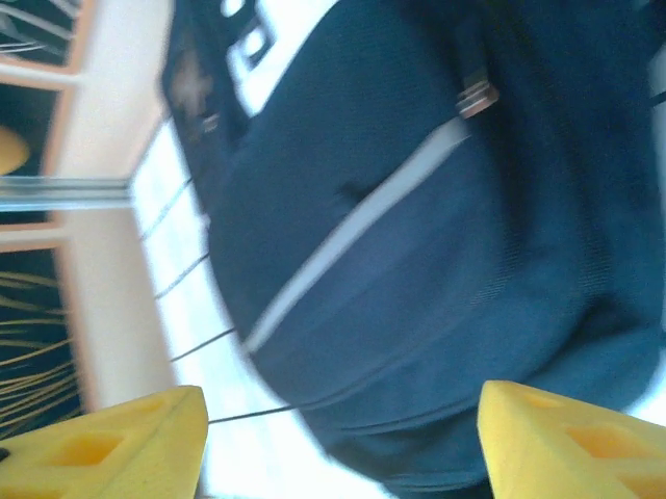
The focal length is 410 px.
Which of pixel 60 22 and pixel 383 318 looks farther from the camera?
pixel 60 22

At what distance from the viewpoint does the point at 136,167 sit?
2.140 ft

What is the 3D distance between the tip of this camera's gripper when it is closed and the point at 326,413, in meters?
0.197

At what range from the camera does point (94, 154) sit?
2.060 ft

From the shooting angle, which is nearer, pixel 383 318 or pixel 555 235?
pixel 555 235

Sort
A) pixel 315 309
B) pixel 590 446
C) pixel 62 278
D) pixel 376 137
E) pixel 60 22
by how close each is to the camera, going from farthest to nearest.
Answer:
pixel 62 278, pixel 60 22, pixel 315 309, pixel 376 137, pixel 590 446

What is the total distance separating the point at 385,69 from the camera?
7.03 inches

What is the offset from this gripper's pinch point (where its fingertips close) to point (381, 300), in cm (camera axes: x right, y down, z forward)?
(2.0, -1.3, 9.8)

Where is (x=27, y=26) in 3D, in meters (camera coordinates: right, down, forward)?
(-0.308, -0.230, 0.412)

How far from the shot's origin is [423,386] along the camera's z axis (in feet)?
0.675

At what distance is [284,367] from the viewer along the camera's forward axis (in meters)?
0.270

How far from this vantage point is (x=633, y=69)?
143 millimetres

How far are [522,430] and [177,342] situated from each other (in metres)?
0.607

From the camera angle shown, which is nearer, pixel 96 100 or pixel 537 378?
pixel 537 378

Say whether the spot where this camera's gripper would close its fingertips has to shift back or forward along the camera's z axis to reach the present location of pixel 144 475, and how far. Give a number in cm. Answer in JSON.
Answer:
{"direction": "back", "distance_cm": 2.7}

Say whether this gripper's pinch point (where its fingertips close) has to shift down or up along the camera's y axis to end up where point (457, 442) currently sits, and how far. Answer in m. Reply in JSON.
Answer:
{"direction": "down", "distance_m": 0.058}

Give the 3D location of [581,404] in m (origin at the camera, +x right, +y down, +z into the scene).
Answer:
(0.046, 0.028, 0.076)

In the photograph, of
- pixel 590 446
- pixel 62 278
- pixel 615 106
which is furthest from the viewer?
pixel 62 278

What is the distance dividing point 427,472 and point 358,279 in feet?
0.393

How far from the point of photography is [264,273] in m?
0.265

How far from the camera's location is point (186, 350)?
0.587 meters

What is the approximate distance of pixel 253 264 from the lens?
0.275 meters

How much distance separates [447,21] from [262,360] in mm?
232

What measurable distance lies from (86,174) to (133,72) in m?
0.251

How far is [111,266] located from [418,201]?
67.4 centimetres

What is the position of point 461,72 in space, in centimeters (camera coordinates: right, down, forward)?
(5.0, -7.1, 15.9)

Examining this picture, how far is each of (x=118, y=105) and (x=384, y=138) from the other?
499 mm
